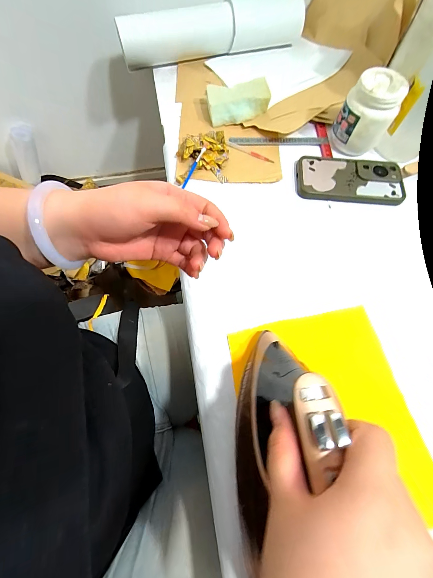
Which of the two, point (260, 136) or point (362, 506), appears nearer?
point (362, 506)

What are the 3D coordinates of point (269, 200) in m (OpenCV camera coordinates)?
(0.084, -0.142, 0.414)

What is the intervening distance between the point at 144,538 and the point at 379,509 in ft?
1.176

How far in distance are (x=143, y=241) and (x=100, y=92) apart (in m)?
0.560

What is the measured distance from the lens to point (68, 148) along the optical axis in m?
0.755

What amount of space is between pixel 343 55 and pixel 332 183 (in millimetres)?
289

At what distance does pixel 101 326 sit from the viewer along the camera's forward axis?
46.5cm

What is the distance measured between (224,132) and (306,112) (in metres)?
0.156

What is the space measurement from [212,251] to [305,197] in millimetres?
242

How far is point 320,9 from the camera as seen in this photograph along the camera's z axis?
53.2 cm

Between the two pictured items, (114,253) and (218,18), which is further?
(218,18)

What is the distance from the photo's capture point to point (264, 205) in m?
0.418

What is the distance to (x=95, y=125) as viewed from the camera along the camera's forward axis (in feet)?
2.272

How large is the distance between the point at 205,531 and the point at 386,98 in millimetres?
641

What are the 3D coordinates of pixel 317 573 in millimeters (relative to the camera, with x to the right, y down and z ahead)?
(45, 128, 115)

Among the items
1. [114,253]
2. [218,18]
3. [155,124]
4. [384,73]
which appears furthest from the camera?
[155,124]

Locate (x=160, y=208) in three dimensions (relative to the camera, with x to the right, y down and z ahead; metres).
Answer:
(-0.048, -0.069, 0.220)

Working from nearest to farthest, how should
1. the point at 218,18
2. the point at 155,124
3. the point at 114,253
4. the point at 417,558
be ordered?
the point at 417,558 < the point at 114,253 < the point at 218,18 < the point at 155,124

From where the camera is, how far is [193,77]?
1.665 ft

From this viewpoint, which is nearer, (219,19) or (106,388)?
(106,388)

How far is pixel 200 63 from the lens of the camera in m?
0.514

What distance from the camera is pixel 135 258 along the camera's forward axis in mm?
275

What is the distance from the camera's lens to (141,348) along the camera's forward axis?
1.408 feet
